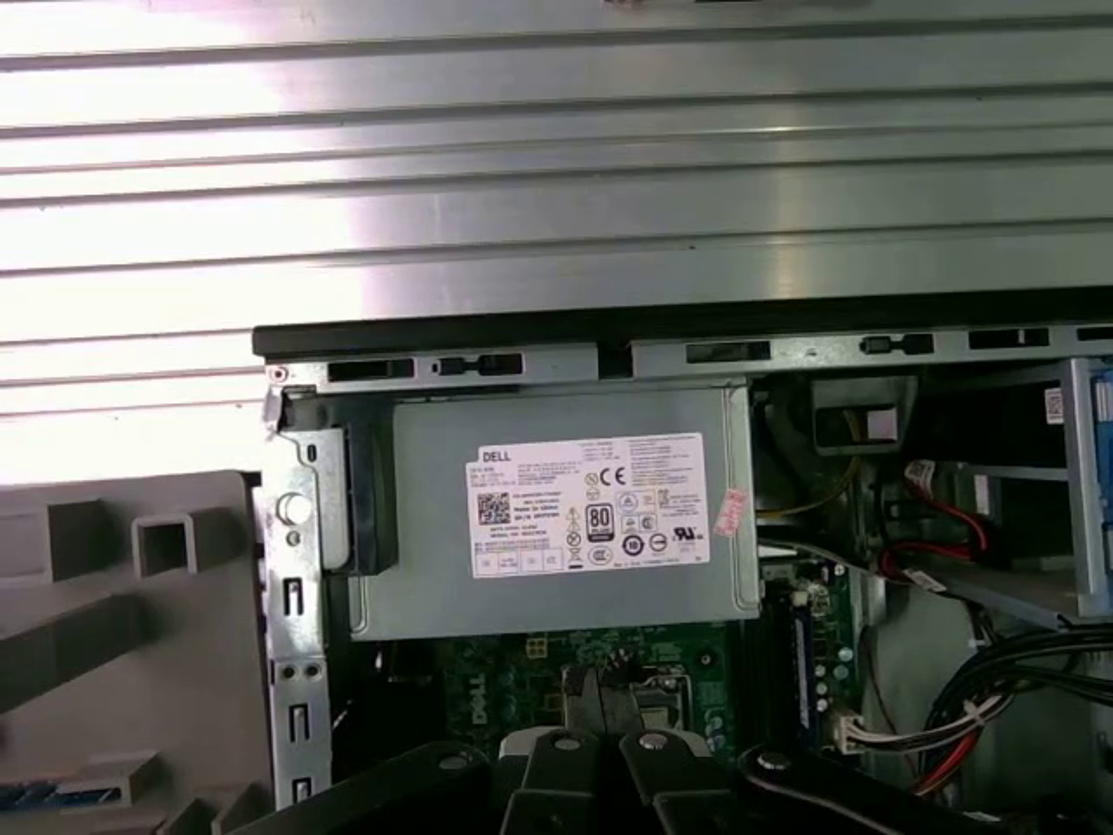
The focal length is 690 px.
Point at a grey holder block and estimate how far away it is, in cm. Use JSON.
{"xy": [56, 543], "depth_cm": 33.5}
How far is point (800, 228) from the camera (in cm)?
39.0
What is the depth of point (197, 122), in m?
0.384
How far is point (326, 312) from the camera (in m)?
0.382
